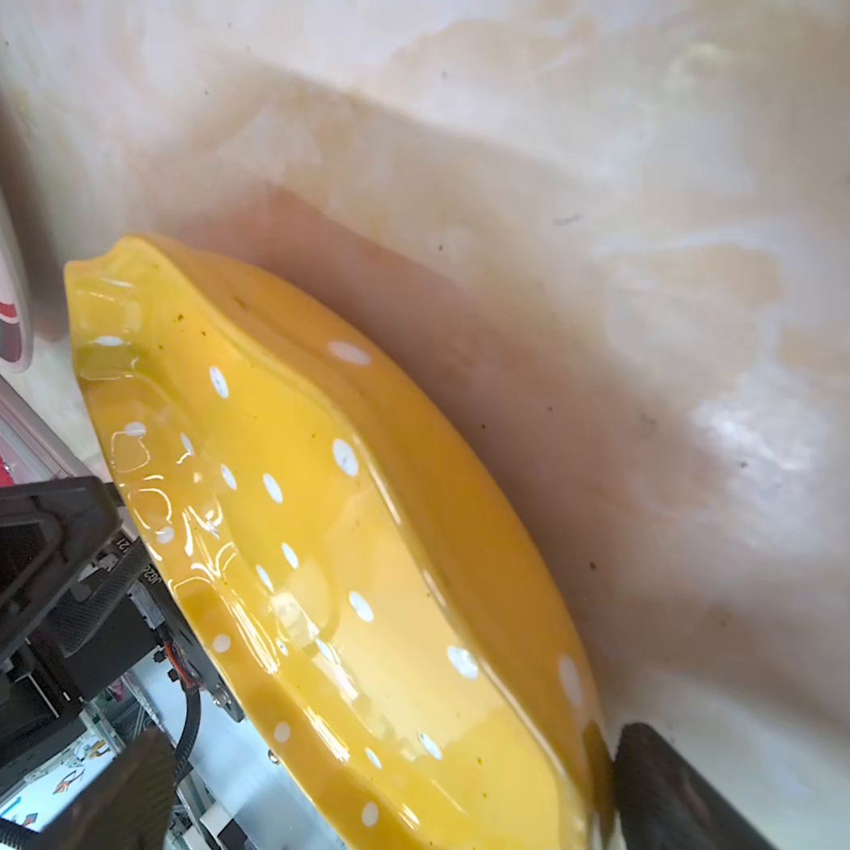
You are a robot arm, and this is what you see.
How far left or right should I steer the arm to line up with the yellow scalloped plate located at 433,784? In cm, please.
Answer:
1.3 cm right, approximately.
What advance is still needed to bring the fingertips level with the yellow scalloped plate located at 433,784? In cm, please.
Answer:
Close to 3.3 cm.
